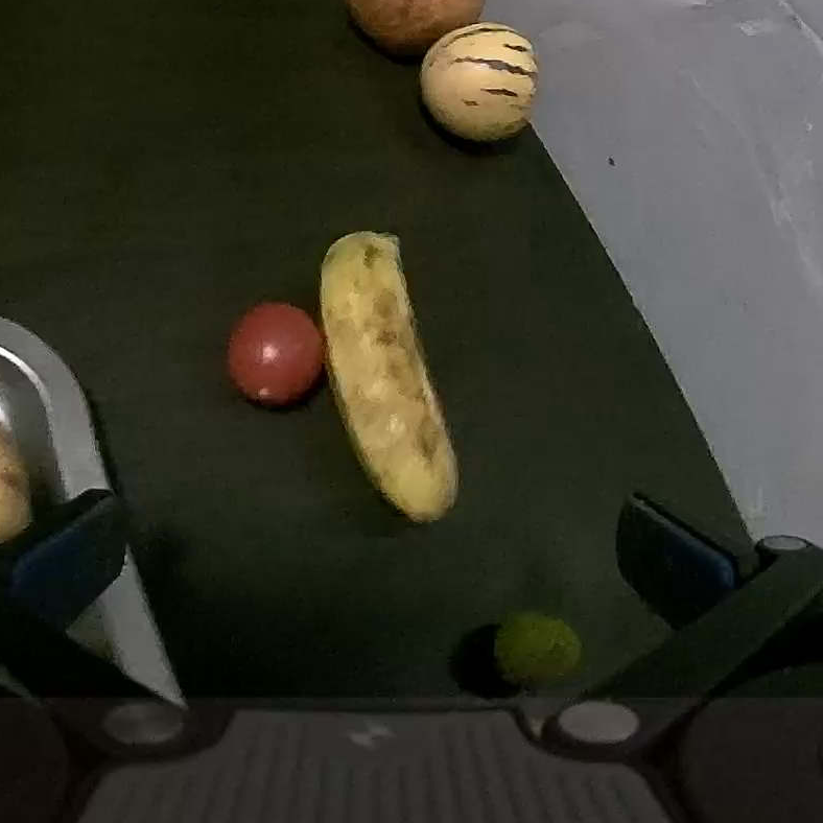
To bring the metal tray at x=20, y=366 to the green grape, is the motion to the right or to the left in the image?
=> right
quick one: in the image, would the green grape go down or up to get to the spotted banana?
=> up
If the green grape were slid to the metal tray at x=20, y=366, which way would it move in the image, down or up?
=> up
